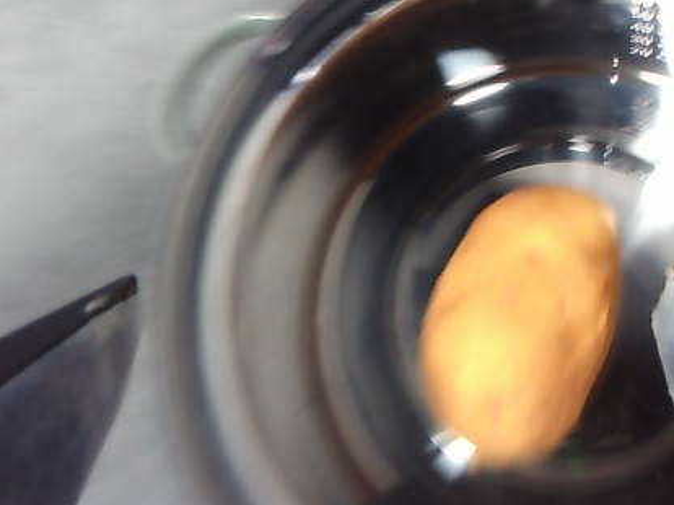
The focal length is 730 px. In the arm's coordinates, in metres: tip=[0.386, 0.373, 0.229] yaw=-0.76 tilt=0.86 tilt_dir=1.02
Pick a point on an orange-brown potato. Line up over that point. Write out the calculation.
Orange-brown potato: at (520, 321)
Where the gripper would land: (477, 389)
Offset right in the image ≈ 0.015 m
Offset up in the image ≈ 0.019 m
Image right, in the arm's axes = (cos(yaw), sin(yaw)) = (cos(-0.76), sin(-0.76)) = (0.725, -0.689)
Image up, in the arm's axes = (-sin(yaw), cos(yaw)) = (0.689, 0.725)
Move = offset right × image right + offset up × image up = 0.015 × (0.725, -0.689) + 0.019 × (0.689, 0.725) = (0.024, 0.003) m
Target = tip + move = (0.386, 0.373) + (0.024, 0.003) = (0.410, 0.376) m
Distance to move = √(0.024² + 0.003²) = 0.024 m
Lined up before moving (within 0.02 m)? 0.024 ≥ 0.02, so no
